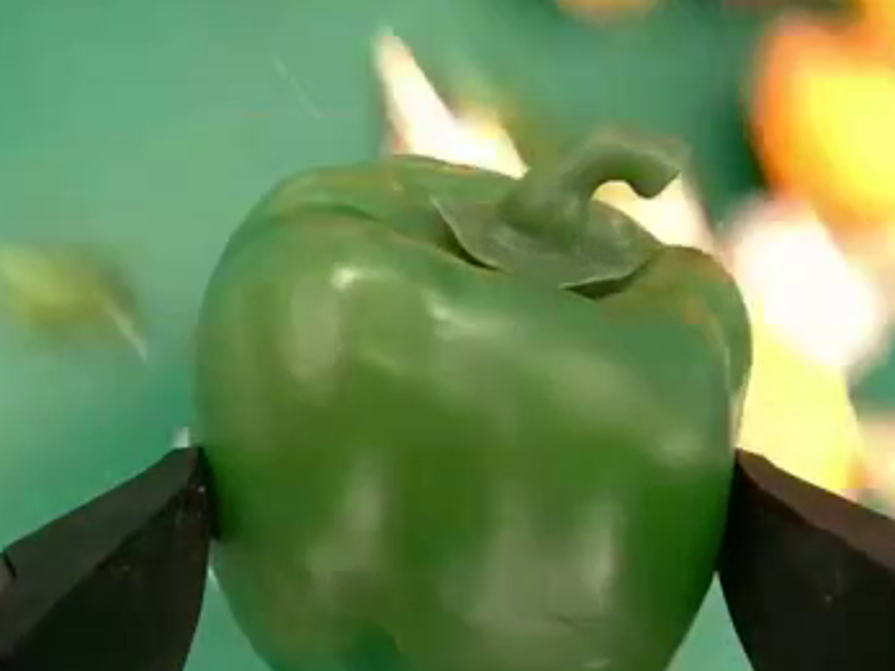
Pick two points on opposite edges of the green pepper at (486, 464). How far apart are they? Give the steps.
Physical span ≈ 6.0 cm
Edge pixels: (213, 491), (733, 441)
Apparent span = √((733 - 213)² + (491 - 441)²) = 522 px
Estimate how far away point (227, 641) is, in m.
0.271
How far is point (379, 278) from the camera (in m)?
0.089
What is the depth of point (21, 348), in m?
0.261
